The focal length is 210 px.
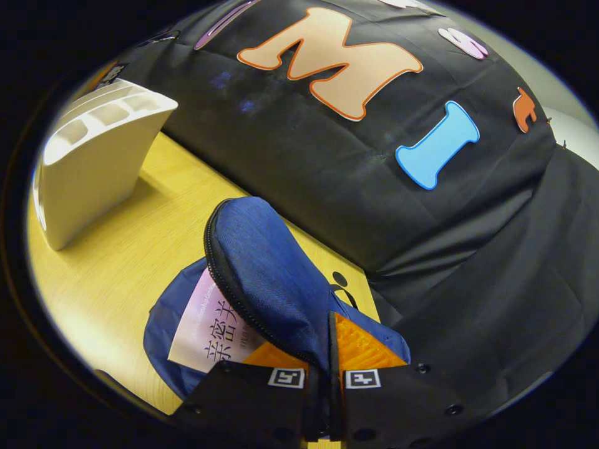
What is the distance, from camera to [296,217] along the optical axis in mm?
558

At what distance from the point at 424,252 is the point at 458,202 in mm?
230

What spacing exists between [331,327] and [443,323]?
30.76 inches

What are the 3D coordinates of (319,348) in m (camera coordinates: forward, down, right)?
(0.084, 0.071, 0.008)

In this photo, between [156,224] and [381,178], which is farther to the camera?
[381,178]

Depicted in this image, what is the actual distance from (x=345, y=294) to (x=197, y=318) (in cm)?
38.6

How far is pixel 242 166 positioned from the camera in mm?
489

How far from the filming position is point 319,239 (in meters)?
0.594

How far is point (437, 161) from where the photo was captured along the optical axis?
0.422 m

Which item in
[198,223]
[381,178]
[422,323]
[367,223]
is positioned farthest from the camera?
[422,323]

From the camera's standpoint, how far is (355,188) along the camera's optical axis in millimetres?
493

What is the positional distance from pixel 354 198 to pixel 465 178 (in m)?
0.365

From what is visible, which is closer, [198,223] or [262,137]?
[198,223]

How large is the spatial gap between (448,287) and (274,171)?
808 mm

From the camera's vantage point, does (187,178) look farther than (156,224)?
Yes

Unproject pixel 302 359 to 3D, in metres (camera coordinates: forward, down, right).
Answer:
(0.077, 0.075, -0.001)

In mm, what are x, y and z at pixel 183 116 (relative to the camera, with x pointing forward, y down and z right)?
(423, -348, -348)

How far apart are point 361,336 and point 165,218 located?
0.358 metres

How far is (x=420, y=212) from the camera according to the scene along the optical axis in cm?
50.7

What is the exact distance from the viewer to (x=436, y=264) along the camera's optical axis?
60.4 cm

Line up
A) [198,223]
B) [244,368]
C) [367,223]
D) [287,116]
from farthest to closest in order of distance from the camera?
[367,223], [287,116], [198,223], [244,368]

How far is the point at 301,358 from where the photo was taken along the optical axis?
3.06 inches

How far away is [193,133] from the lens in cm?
44.9
